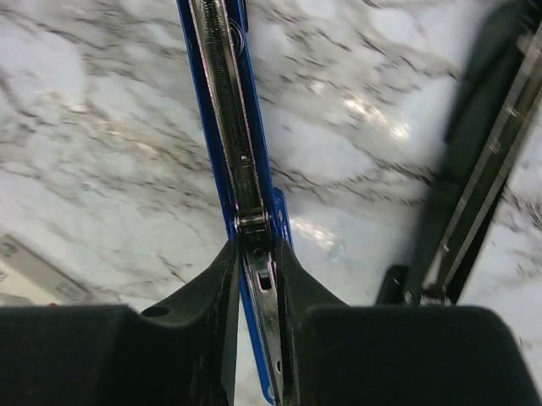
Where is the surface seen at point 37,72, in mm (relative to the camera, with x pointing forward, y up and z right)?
(148, 60, -106)

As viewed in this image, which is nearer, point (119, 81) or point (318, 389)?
point (318, 389)

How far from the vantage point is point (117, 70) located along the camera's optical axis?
0.149 meters

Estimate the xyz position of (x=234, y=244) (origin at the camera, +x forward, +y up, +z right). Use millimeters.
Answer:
(137, -16, -16)

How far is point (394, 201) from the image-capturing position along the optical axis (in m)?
0.175

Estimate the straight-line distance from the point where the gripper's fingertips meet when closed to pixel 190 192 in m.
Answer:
0.049

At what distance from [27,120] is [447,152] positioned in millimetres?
203

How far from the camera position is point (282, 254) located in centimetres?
12.4

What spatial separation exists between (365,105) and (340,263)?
0.284 ft

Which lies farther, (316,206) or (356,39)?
(316,206)

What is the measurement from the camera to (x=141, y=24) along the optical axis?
5.60 inches

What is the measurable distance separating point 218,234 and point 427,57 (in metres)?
0.133

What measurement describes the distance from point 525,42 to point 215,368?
0.506ft

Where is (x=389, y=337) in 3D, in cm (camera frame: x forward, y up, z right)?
(3.2, -1.3, 1.1)

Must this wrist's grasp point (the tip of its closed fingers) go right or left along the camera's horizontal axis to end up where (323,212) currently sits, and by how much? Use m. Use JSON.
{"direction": "right", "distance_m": 0.032}

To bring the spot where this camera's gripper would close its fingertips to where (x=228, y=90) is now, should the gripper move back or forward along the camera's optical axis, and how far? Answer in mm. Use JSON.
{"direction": "back", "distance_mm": 26}

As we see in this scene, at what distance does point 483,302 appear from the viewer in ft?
0.660

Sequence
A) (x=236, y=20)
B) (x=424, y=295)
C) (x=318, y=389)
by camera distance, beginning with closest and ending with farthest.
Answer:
(x=318, y=389) → (x=236, y=20) → (x=424, y=295)

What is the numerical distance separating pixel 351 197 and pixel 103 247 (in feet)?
0.447

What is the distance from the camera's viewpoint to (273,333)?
16.0 centimetres

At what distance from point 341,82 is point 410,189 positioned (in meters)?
0.066

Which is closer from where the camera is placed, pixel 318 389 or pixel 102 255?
pixel 318 389

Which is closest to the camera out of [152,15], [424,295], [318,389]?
[318,389]

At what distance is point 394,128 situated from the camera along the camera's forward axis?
0.161 meters

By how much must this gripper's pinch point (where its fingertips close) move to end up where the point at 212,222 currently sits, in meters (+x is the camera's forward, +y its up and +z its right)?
(0.028, 0.010, -0.026)

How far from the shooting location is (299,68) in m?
0.150

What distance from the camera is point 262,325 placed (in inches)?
6.20
